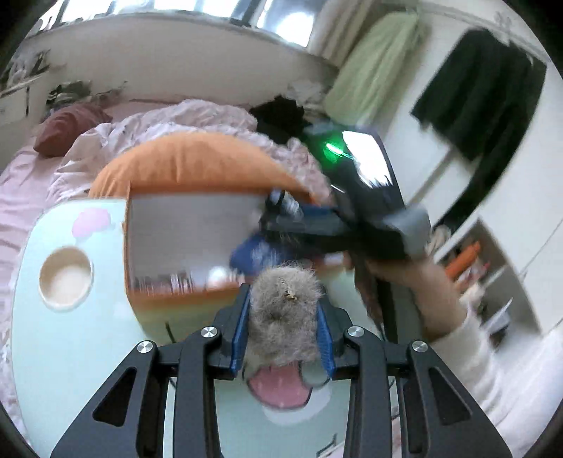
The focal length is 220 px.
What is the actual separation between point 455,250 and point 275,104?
127.0 cm

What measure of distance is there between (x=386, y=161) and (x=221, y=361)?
0.169 meters

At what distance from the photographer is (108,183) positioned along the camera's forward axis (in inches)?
9.59

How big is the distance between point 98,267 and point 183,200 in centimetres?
12.7

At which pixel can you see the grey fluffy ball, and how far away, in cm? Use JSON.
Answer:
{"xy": [285, 317], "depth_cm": 10.7}

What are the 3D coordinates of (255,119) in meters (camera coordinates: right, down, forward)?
(-0.121, -0.581, 0.967)

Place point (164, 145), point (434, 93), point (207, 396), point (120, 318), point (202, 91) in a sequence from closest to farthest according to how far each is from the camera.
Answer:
point (207, 396), point (120, 318), point (164, 145), point (434, 93), point (202, 91)

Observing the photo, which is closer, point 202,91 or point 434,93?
point 434,93

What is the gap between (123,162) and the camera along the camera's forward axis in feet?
0.863

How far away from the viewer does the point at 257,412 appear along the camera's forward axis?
0.484ft

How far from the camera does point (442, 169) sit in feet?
2.640

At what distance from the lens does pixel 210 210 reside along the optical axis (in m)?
0.250

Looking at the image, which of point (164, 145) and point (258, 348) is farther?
point (164, 145)

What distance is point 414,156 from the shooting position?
908 millimetres

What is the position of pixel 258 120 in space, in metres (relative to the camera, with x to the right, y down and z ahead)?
(-0.111, -0.602, 1.007)

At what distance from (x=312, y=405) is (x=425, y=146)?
1159 millimetres

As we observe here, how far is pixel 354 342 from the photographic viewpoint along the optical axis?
2.79 inches

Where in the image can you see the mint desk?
(70, 345)

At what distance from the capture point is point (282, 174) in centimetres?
39.8
